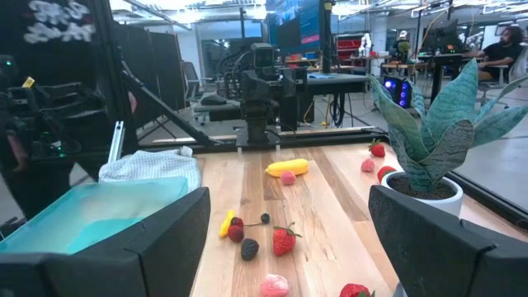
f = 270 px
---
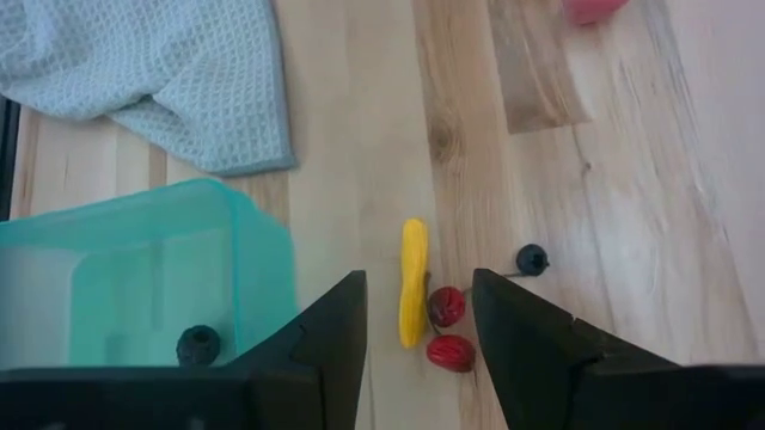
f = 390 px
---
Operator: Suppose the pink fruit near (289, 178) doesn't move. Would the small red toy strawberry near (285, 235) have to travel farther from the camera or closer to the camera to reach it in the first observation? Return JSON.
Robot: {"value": "farther"}
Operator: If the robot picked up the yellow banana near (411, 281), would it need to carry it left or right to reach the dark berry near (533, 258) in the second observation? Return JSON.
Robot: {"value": "right"}
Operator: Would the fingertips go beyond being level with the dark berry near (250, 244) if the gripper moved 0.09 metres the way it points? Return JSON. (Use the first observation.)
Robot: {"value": false}
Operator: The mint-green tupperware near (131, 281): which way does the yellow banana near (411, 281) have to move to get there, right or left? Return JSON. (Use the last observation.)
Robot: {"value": "left"}
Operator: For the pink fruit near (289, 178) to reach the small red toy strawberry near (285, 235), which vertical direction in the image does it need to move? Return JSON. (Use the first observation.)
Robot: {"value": "down"}
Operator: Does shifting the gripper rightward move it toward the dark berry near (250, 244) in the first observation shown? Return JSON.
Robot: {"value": false}
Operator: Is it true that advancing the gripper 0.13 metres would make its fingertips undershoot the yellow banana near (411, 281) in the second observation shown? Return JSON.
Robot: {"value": false}
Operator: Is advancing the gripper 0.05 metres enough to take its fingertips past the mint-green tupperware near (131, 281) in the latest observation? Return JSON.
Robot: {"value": false}
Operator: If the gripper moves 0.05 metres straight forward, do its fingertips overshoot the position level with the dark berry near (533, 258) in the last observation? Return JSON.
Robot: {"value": false}
